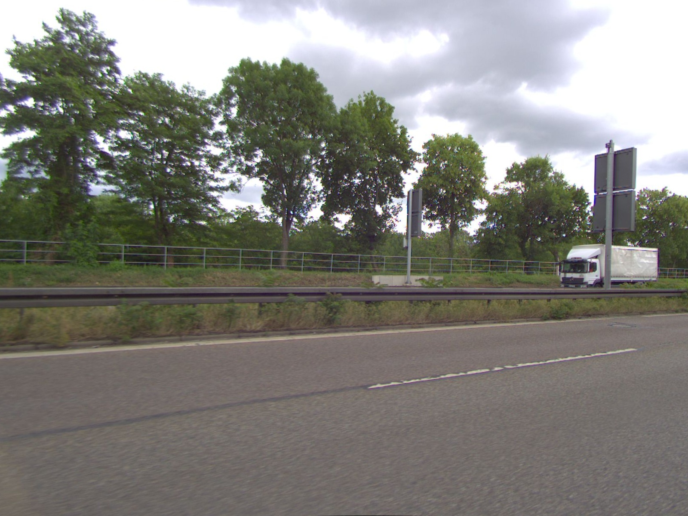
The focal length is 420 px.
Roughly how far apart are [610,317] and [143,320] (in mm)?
12340

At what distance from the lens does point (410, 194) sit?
93.0ft

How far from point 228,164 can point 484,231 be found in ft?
80.2

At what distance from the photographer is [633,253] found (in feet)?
104

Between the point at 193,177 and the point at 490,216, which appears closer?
the point at 193,177

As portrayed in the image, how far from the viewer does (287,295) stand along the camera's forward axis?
9129 mm

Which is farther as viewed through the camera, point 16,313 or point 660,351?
point 16,313

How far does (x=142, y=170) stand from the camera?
29636 mm

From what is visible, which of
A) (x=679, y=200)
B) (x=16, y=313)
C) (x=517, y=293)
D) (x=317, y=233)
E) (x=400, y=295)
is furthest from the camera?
(x=679, y=200)

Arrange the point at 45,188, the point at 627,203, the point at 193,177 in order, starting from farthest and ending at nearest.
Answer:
the point at 193,177, the point at 45,188, the point at 627,203

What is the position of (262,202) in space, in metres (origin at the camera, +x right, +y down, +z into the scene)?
(-6.09, -4.06, 32.56)

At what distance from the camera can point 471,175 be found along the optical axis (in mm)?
37988

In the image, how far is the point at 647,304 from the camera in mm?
15038

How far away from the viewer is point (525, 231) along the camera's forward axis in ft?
144

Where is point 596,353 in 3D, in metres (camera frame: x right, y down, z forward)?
(4.38, 1.59, 7.07)

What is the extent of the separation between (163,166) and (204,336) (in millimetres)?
20918

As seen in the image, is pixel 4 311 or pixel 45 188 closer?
pixel 4 311

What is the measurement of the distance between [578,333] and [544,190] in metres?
34.0

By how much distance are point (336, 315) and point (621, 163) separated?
1360 cm

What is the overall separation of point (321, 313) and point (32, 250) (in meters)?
23.5

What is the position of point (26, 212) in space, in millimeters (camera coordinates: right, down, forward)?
(-19679, -2735, 27709)

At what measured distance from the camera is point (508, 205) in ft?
135

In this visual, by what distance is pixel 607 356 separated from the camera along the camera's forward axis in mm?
6814
